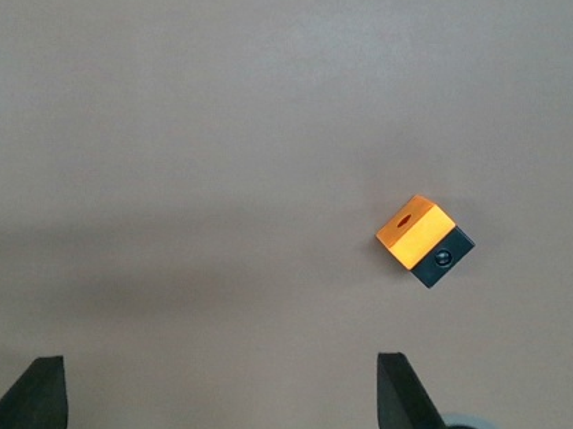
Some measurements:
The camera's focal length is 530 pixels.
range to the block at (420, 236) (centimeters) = 57.4
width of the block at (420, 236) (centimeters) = 8.9
